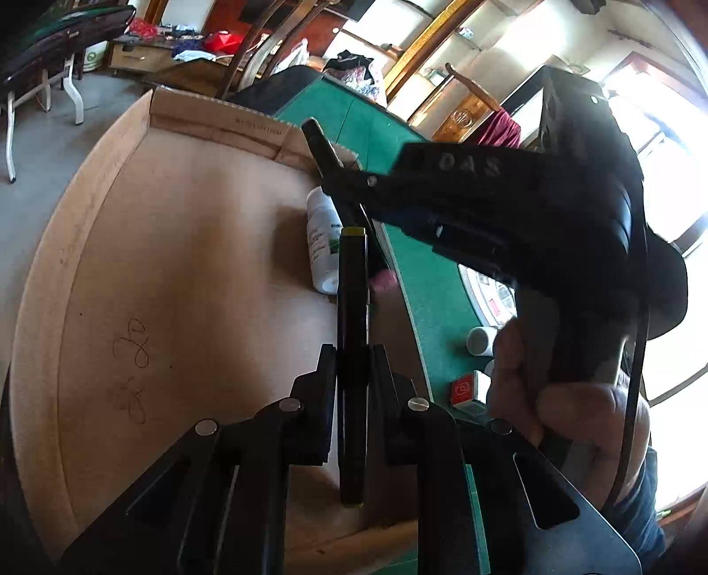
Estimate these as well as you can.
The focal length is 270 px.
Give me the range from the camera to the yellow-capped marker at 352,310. Maybe 0.117 m.
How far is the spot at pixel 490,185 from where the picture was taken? The camera is 0.073 m from the spot at pixel 490,185.
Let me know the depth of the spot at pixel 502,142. The depth is 1.017 m.
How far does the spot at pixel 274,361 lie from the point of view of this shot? The camera is 0.139 m from the spot at pixel 274,361.
